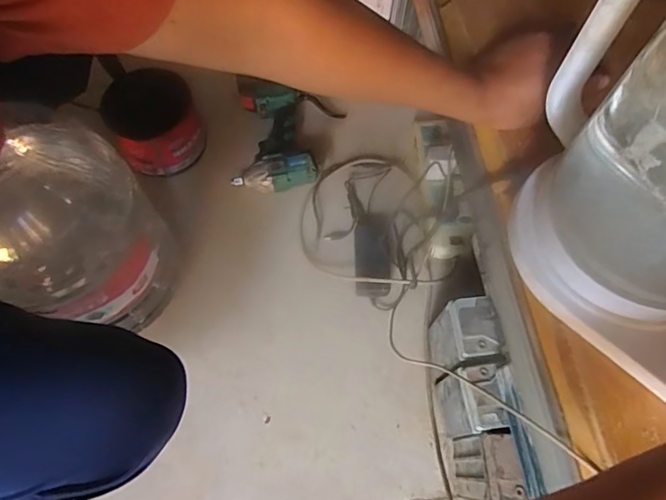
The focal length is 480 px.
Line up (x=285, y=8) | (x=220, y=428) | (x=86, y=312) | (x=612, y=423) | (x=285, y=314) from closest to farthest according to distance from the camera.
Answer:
1. (x=285, y=8)
2. (x=612, y=423)
3. (x=86, y=312)
4. (x=220, y=428)
5. (x=285, y=314)

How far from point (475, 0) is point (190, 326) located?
60.1 centimetres

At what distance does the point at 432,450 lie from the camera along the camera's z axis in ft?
2.260

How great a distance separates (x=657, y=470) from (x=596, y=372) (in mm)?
129

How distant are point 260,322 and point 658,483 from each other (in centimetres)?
60.8

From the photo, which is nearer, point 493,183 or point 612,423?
point 612,423

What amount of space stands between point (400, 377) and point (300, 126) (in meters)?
0.495

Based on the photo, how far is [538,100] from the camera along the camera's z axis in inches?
16.86

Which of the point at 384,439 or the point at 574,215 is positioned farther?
the point at 384,439

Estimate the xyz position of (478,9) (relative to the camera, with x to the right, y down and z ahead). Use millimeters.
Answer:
(166, -275, 555)

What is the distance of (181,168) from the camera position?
0.860 metres

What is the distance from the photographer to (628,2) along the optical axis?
0.996ft

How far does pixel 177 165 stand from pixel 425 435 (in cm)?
60.5

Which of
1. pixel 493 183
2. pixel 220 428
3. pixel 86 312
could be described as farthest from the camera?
pixel 220 428

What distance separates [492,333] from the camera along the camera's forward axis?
1.964 ft

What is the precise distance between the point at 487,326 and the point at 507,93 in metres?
0.289

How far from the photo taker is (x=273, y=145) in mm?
866

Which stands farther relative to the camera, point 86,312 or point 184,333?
point 184,333

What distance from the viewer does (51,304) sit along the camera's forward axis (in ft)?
1.718

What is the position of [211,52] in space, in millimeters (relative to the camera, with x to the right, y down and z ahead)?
(-79, -129, 312)

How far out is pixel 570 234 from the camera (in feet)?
1.167

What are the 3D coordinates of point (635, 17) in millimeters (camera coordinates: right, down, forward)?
(240, -185, 389)

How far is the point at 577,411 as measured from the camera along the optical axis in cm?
36.4
